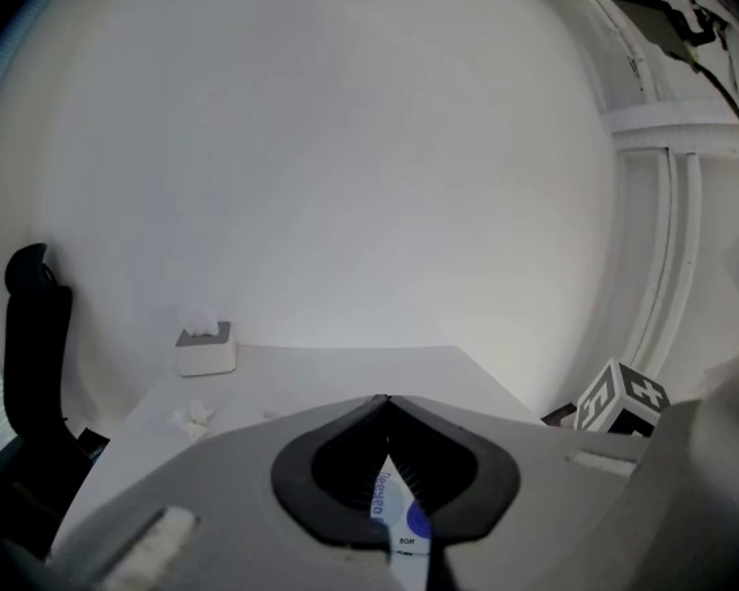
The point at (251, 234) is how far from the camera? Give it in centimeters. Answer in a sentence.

The picture puts the point at (251, 234) at a depth of 42.1 centimeters.

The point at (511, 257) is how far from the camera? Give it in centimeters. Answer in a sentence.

The picture puts the point at (511, 257) at a depth of 58.3 centimeters.

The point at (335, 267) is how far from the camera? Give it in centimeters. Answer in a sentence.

The picture puts the point at (335, 267) at a depth of 48.4 centimeters.

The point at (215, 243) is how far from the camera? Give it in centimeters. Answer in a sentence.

The picture puts the point at (215, 243) at a depth of 40.6 centimeters.

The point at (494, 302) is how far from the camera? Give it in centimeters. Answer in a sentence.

The picture puts the point at (494, 302) at a depth of 61.7 centimeters.

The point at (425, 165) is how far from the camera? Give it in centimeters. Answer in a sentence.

The picture puts the point at (425, 165) at a depth of 45.4 centimeters.

